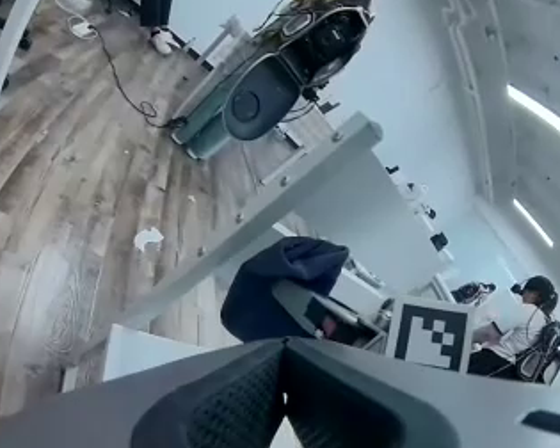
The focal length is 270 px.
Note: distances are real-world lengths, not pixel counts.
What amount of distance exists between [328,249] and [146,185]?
1.109 m

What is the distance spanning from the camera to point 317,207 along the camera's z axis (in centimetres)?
27.1

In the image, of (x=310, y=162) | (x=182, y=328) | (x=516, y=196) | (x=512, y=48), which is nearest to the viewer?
(x=310, y=162)

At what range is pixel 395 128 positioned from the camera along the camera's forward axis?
3966mm

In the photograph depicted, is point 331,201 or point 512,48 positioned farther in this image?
point 512,48

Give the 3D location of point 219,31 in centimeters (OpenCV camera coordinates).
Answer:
(-67.4, -213.2, 254.6)

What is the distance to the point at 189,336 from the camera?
0.925 meters

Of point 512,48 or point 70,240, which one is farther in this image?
point 512,48

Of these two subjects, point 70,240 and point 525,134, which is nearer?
point 70,240

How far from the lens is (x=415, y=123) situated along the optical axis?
3.953 metres

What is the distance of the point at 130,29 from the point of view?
186.7 cm

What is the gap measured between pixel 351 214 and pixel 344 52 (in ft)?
3.734

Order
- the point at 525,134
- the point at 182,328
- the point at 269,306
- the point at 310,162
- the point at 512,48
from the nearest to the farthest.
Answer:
1. the point at 310,162
2. the point at 269,306
3. the point at 182,328
4. the point at 512,48
5. the point at 525,134

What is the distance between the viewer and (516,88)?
227.0 centimetres

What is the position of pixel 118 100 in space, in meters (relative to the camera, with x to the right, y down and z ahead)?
(-0.907, -0.687, 1.292)

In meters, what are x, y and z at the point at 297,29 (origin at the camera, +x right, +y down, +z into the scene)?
(0.078, -0.865, 1.032)

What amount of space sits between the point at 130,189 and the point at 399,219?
1.094 m

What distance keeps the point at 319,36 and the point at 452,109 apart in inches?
161.98

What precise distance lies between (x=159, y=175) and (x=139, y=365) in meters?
1.092

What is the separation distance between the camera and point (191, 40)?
2520 millimetres

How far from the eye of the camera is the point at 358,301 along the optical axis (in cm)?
45.7

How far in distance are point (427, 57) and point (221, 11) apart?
284.9 cm

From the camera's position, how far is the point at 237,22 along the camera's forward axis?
1.699 m
